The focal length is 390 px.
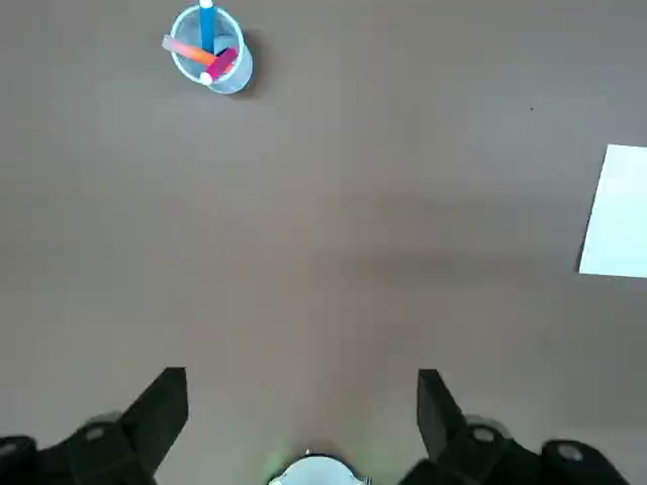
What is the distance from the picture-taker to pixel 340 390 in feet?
2.34

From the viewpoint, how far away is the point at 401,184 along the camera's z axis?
0.62m

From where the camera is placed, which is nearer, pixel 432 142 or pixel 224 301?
pixel 432 142

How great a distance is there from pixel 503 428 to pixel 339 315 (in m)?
0.39

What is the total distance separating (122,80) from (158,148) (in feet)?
0.36

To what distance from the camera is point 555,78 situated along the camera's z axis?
58.4cm

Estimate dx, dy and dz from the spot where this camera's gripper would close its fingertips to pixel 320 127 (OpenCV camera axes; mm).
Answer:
(2, -236, 446)

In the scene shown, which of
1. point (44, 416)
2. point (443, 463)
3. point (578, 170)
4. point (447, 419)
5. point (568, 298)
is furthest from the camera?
point (44, 416)

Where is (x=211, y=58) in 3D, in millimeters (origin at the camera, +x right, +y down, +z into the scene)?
(-150, -252, 516)

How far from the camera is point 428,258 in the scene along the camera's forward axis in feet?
2.14

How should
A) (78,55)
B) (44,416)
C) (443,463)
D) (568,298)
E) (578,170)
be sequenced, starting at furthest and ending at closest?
(44,416) → (568,298) → (578,170) → (78,55) → (443,463)

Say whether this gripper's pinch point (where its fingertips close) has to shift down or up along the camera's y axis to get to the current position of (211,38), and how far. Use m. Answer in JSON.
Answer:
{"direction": "up", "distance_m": 0.319}

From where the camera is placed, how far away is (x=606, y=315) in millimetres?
676

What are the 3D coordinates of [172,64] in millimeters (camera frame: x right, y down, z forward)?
(-228, -274, 580)

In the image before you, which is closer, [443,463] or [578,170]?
[443,463]

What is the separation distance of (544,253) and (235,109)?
0.55 meters

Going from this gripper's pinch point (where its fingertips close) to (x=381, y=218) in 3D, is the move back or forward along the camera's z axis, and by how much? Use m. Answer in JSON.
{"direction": "forward", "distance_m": 0.480}

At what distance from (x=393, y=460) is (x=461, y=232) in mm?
455

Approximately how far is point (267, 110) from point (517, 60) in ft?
1.25

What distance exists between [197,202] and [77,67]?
0.26 metres

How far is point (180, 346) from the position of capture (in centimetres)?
69.1

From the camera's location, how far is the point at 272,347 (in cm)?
69.1

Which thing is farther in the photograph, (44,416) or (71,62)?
(44,416)

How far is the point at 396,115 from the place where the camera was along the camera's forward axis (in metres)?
0.60

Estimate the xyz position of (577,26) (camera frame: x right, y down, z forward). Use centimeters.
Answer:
(36.8, -32.3, 56.7)

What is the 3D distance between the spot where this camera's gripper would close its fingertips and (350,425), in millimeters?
642

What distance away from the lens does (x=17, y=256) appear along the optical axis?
650mm
